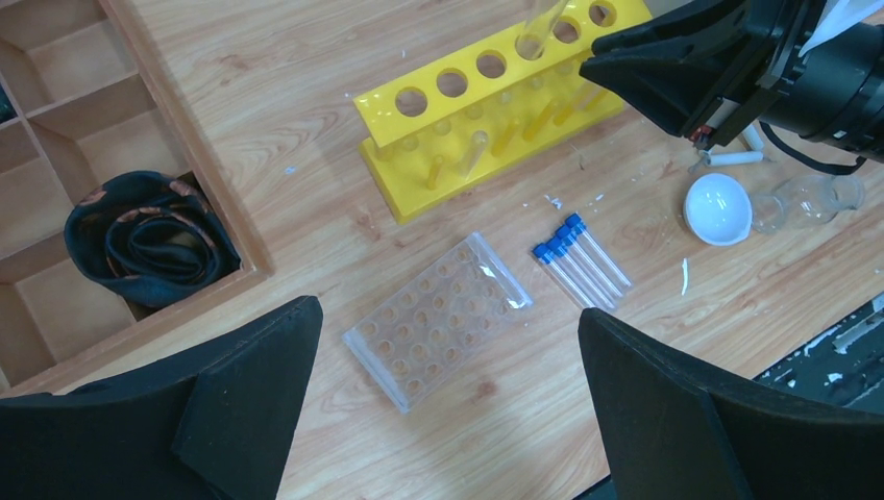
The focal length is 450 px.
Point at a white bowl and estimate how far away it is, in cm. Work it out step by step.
Location: (717, 208)
Edges: (718, 173), (718, 246)
Size in the image = 246 - 173 = 73 px
Actual size ≈ 6.7 cm
Depth = focal length × actual size / size in the image = 450 × 6.7 / 73 = 41.3 cm
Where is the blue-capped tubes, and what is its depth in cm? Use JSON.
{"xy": [580, 260], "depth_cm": 39.7}
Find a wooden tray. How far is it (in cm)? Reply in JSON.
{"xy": [198, 146], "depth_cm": 35.4}
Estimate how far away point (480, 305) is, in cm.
37.2
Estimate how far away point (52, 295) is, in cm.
34.1
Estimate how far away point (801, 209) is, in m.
0.38
